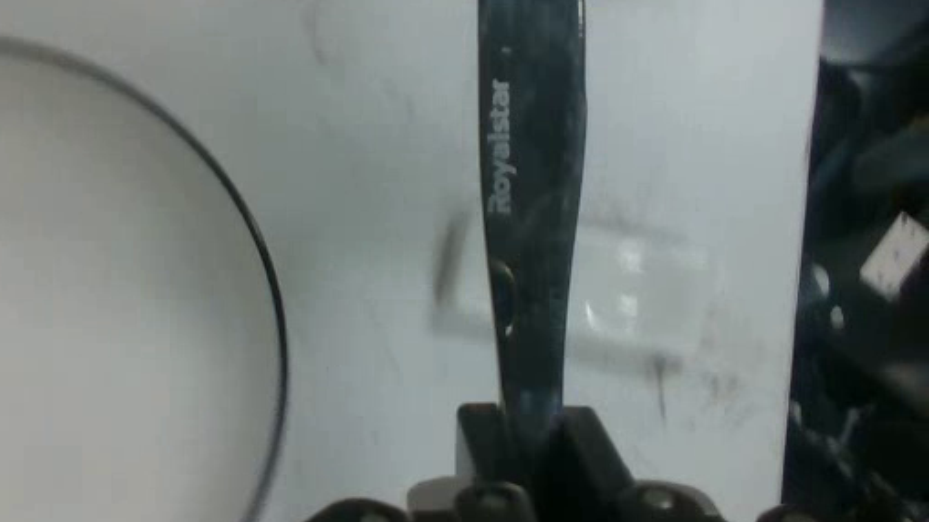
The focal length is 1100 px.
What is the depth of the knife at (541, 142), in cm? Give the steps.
True span: about 1.5 cm
Endpoints: (480, 144), (582, 142)
Span in the image = sqrt((582 - 480)^2 + (144 - 142)^2) = 102 px
Distance from the camera = focal length * true span / span in the image = 1100 * 1.5 / 102 = 16.2 cm
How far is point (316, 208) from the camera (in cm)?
32.2
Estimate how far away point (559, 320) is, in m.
0.169
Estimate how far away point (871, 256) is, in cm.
56.3
